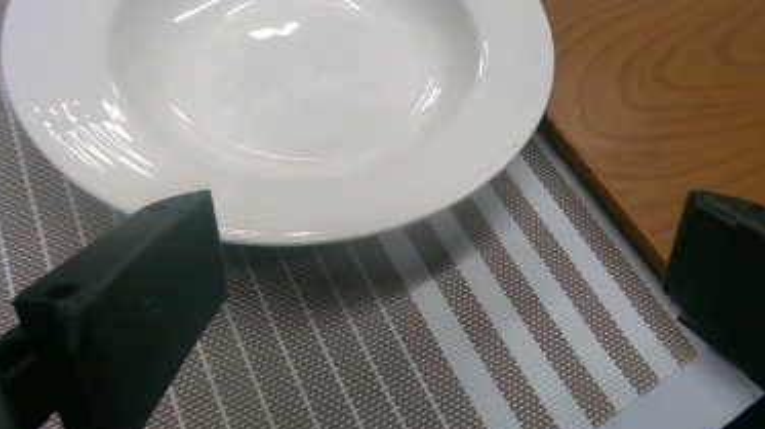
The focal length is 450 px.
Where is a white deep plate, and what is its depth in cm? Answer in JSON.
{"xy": [339, 109], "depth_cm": 20.0}
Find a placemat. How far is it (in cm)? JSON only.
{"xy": [415, 356], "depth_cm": 16.2}
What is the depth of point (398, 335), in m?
0.165
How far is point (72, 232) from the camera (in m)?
0.166
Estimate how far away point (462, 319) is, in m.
0.170
